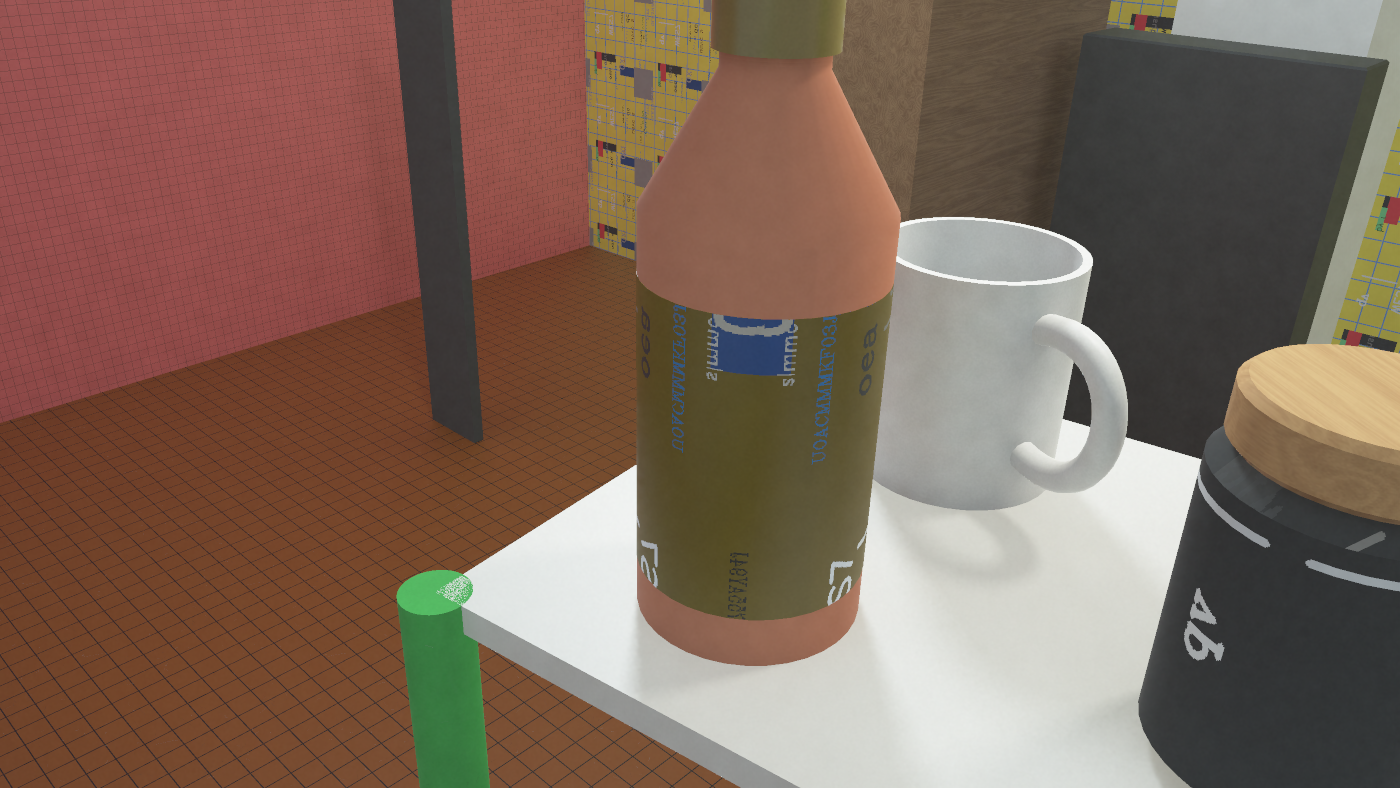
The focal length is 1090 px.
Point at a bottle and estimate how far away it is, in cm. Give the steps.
Pixel: (761, 347)
Edges: (636, 333), (888, 333)
Size in the image = 888 - 636 = 252 px
Real size ≈ 6.1 cm
Depth = focal length × real size / size in the image = 1090 × 6.1 / 252 = 26.4 cm
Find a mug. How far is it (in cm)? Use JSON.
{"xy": [991, 367], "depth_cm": 33.4}
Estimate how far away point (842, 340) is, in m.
0.250
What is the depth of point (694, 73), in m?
4.018
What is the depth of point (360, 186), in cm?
379.7
